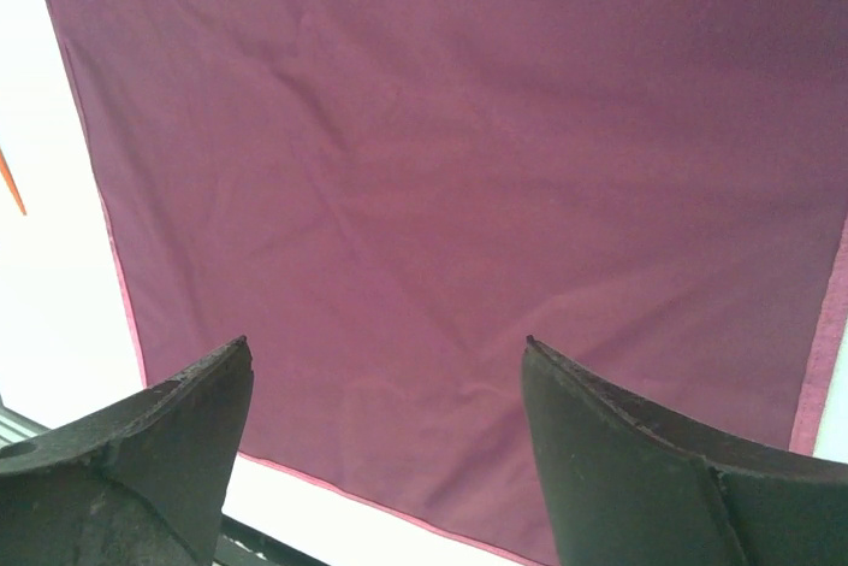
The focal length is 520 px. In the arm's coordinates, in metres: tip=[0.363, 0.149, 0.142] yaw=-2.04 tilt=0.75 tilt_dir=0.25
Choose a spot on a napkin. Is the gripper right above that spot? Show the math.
Napkin: pixel (479, 181)
Where the gripper would land: (524, 247)
Error right in the image ≈ -0.025 m
Error up in the image ≈ 0.030 m
Image right, in the arm's axes = (cos(yaw), sin(yaw)) = (cos(-2.04), sin(-2.04)) = (-0.452, -0.892)
Image up, in the arm's axes = (-sin(yaw), cos(yaw)) = (0.892, -0.452)
Move = error right × image right + error up × image up = -0.025 × (-0.452, -0.892) + 0.030 × (0.892, -0.452) = (0.038, 0.009) m
Target = tip + move = (0.363, 0.149) + (0.038, 0.009) = (0.401, 0.158) m
Length of the move = √(0.038² + 0.009²) = 0.039 m
Lined up (within 0.02 m)? 0.039 ≥ 0.02, so no
